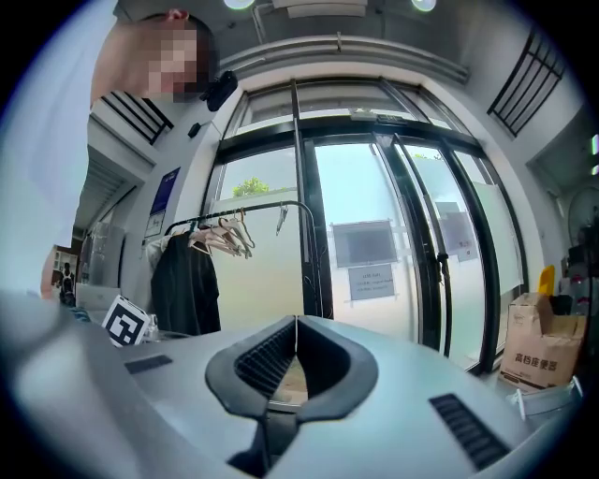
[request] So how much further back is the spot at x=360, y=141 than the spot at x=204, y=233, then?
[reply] 23.4 inches
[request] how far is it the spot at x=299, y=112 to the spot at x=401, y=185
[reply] 52.8 inches
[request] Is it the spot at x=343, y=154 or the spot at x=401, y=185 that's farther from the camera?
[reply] the spot at x=343, y=154
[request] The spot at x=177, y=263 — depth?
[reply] 19.5 inches
